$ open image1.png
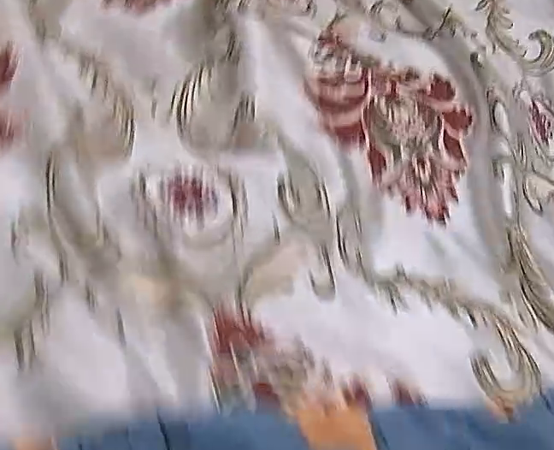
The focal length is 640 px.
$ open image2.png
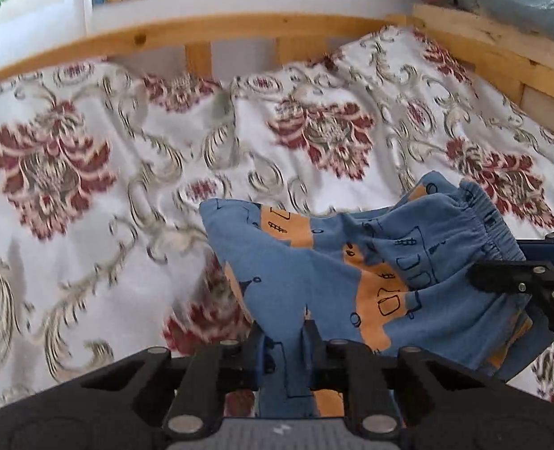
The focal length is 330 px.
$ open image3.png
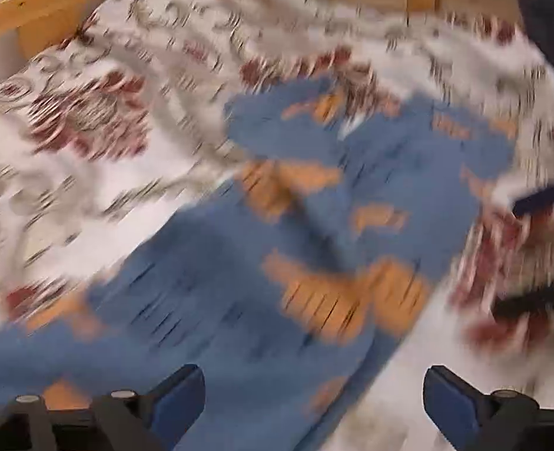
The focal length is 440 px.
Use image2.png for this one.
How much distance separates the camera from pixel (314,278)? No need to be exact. Pixel (314,278) lies at roughly 0.19 meters from the camera.
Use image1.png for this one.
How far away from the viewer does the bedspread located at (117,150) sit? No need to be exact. The z-distance from the camera to the bedspread located at (117,150) is 0.39 meters.
